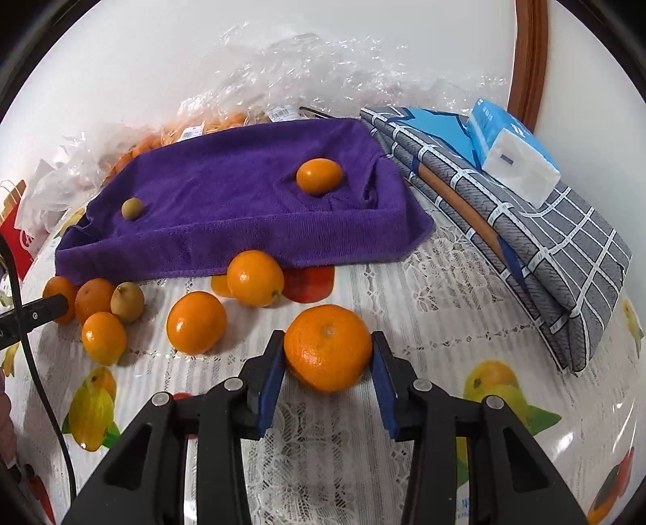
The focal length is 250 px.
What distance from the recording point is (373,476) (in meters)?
0.082

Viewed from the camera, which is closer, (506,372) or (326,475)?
(326,475)

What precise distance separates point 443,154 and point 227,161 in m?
0.243

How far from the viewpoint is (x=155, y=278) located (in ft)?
0.510

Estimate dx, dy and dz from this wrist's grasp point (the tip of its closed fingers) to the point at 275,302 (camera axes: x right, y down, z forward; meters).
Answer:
(-0.032, -0.020, 0.016)

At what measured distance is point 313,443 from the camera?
0.095 metres

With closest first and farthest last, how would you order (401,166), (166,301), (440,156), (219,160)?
1. (166,301)
2. (440,156)
3. (401,166)
4. (219,160)

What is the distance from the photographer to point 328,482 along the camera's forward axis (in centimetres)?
8.1

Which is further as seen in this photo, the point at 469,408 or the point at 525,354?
the point at 525,354

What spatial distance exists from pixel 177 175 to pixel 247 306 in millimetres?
233

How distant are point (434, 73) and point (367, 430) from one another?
0.542m

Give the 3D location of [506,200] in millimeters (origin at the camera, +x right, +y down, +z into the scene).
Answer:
(129, -53, 140)

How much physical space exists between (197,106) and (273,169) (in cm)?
27.8

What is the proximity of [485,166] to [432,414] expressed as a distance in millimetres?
236

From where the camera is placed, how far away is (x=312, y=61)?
0.299m

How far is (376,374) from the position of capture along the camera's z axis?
99 millimetres

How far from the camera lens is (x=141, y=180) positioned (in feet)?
0.838

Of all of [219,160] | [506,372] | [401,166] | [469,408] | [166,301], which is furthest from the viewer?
[219,160]

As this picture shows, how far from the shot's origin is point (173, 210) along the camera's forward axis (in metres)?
0.207

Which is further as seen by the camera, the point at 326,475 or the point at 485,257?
the point at 485,257

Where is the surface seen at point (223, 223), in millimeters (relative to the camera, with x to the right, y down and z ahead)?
(-61, -30, 135)

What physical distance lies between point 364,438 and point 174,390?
0.340 feet

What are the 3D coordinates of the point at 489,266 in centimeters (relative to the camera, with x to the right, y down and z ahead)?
(12.1, -0.6, 15.7)

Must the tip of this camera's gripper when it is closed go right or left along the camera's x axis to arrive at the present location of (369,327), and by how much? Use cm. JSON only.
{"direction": "right", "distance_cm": 2.2}

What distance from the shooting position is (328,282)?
0.154 metres

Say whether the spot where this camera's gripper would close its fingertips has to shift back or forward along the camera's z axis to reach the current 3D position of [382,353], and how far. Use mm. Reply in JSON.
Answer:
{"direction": "back", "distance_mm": 32}

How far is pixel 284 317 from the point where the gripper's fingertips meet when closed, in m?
0.030
